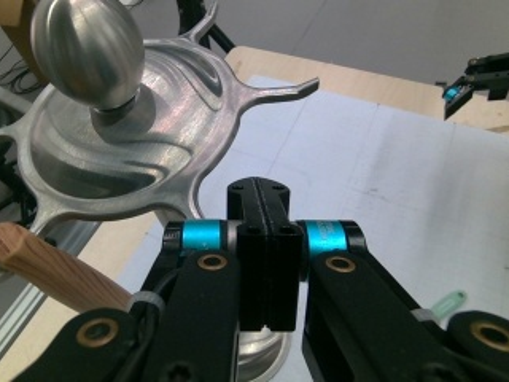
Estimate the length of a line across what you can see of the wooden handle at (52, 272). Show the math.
Real size: about 1.8 cm
Endpoints: (42, 290), (63, 254)
Size in the image = sqrt((63 - 42)^2 + (290 - 254)^2) = 42 px
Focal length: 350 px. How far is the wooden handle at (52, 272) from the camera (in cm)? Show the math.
Depth = focal length * real size / size in the image = 350 * 1.8 / 42 = 15.0 cm
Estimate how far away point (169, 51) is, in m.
0.13
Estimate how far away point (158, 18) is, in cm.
198.4
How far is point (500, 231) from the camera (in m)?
0.47
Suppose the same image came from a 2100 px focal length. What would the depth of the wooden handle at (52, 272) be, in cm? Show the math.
Depth = focal length * real size / size in the image = 2100 * 1.8 / 42 = 90.0 cm
